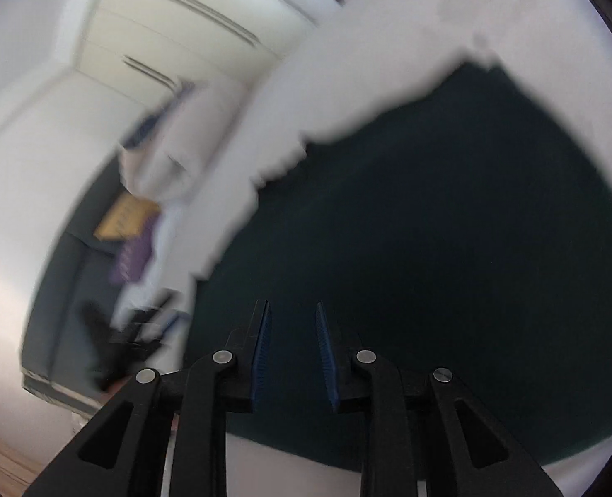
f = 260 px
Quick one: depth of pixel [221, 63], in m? I'd say 1.882m.
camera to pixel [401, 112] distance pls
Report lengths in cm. Its depth is about 21.3cm.
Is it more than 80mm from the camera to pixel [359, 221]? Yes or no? Yes.
